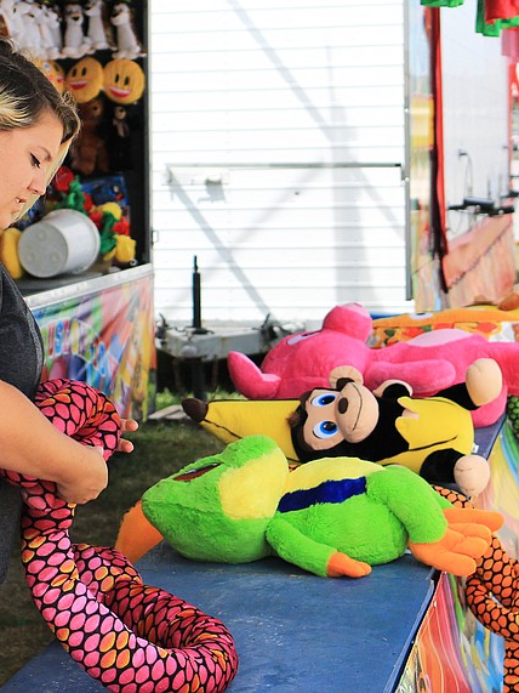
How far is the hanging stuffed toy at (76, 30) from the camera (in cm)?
629.7
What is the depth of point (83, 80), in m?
6.371
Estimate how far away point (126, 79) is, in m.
6.328
